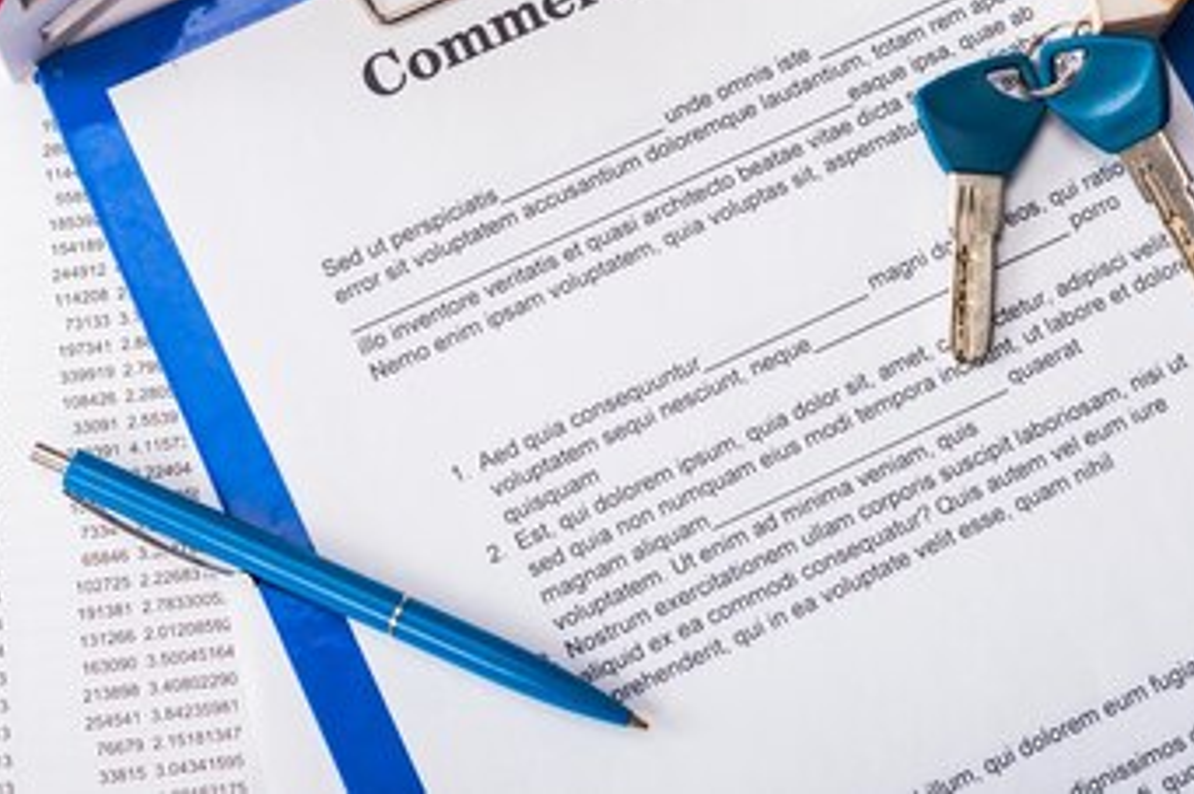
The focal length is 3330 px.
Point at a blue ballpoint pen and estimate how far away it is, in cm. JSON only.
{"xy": [316, 578], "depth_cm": 71.7}
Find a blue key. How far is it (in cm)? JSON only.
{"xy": [978, 169], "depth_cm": 73.9}
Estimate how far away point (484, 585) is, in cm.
72.6
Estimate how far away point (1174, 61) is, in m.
0.750
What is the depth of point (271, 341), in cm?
73.5
